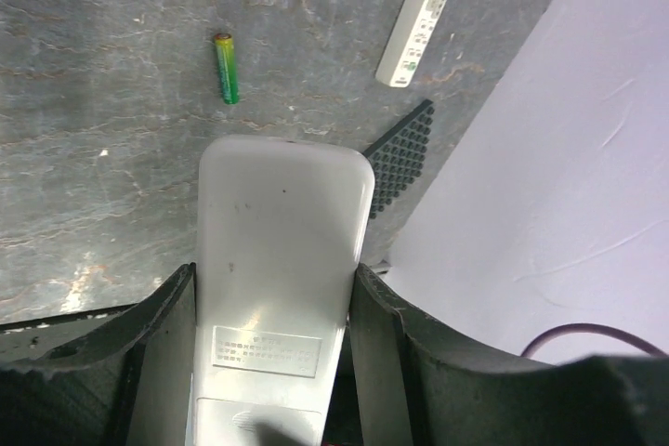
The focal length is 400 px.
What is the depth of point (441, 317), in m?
0.713
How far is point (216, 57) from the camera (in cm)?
24.2
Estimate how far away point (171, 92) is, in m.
0.234
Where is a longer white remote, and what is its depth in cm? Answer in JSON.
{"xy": [415, 23], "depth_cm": 33.4}
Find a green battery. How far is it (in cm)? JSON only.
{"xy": [224, 42], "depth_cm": 23.0}
